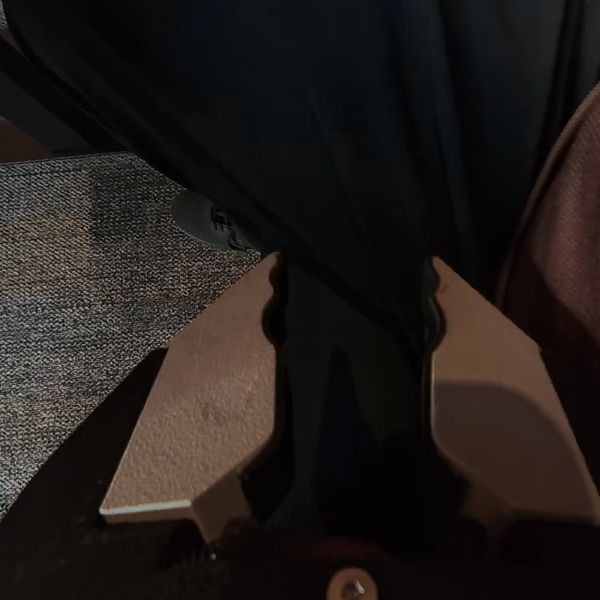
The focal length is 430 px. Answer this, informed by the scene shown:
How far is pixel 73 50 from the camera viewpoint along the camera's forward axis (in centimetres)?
18.8

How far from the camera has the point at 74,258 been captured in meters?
0.814

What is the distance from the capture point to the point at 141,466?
0.072 metres

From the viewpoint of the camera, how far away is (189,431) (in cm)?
7.7

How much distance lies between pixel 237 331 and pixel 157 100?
12.9 centimetres

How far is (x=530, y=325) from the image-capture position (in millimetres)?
128

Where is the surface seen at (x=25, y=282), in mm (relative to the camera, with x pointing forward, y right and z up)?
(821, -470, 29)

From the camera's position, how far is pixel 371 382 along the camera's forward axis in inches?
7.26

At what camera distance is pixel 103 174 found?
0.827m

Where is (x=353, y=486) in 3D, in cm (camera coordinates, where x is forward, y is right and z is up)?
(21.1, 2.9, -9.4)

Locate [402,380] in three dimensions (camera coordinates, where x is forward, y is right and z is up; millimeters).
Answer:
(151, 38, -30)

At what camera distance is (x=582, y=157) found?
4.57 inches

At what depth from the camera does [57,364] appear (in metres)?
0.791
